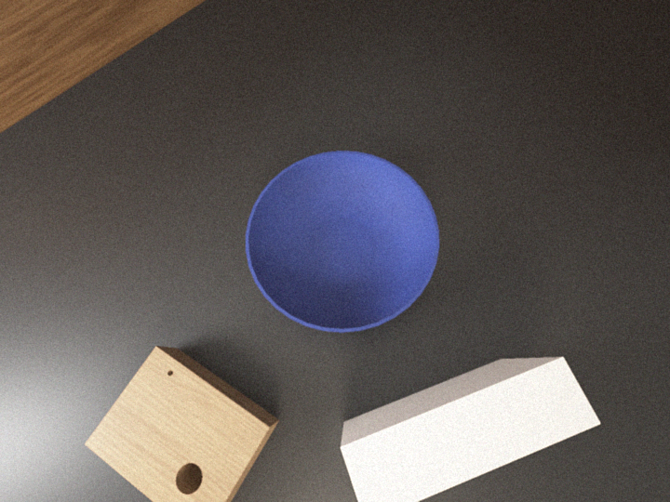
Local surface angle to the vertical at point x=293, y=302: 38 deg
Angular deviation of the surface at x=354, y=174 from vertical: 38 deg
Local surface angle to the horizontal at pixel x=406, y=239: 39 deg
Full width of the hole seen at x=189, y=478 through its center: 2.4 cm
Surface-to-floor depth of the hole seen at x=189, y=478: 3.2 cm
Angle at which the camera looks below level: 71 deg
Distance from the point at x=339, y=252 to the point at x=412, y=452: 21.3 cm
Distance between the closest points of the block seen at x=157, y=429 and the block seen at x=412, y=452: 6.5 cm
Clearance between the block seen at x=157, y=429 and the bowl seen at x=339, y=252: 8.9 cm
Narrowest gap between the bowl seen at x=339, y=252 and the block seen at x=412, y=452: 7.1 cm
